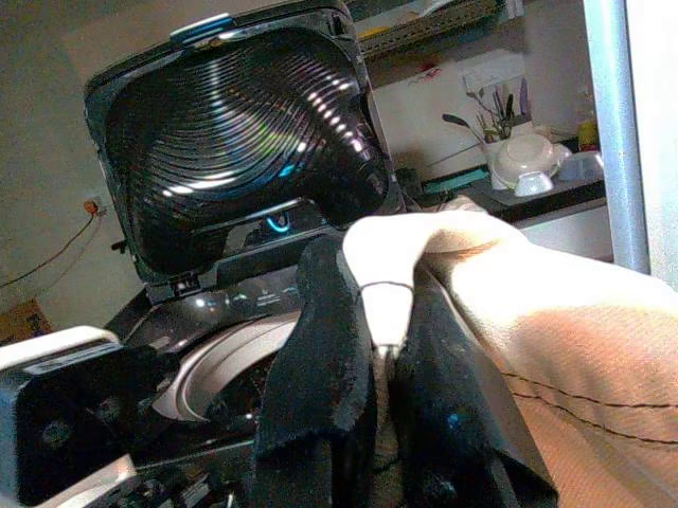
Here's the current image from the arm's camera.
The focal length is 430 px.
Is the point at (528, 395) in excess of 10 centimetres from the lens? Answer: no
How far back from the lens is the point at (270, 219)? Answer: 75.0 centimetres
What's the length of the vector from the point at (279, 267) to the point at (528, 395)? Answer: 70.8 centimetres
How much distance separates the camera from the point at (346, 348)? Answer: 6.2 centimetres
